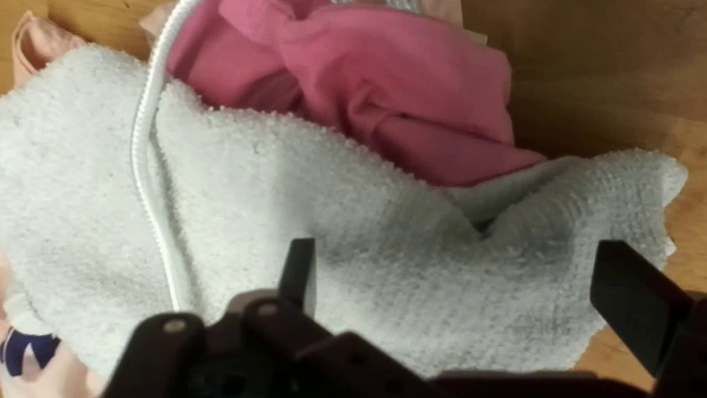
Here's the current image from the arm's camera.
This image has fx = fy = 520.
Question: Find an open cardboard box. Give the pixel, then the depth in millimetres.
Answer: I can't spot any open cardboard box.

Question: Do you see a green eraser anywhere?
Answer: no

